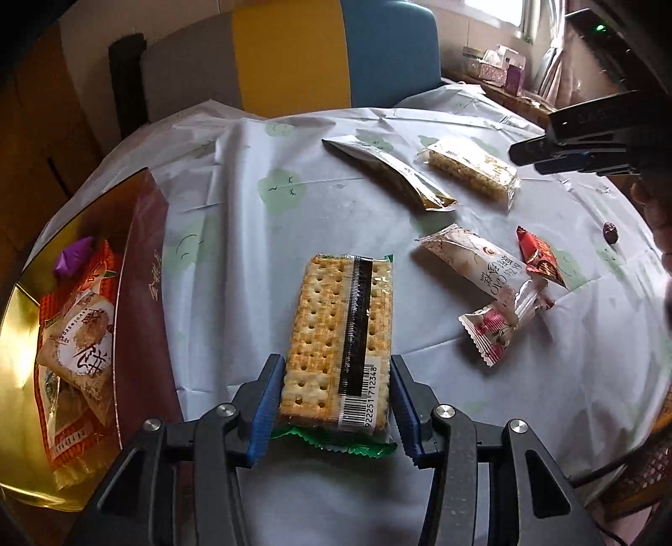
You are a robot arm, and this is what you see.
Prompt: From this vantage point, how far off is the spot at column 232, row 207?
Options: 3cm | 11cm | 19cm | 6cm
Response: 19cm

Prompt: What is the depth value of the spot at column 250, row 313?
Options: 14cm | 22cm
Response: 14cm

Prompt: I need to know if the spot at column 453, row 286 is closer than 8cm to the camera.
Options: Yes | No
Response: No

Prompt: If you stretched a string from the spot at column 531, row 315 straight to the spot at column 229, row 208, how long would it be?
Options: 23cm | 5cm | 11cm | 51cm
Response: 23cm

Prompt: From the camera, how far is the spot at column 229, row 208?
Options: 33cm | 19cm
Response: 19cm

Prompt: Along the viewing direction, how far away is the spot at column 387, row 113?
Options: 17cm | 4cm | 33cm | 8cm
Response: 33cm

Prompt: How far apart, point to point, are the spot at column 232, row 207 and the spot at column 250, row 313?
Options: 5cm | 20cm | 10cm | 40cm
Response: 10cm

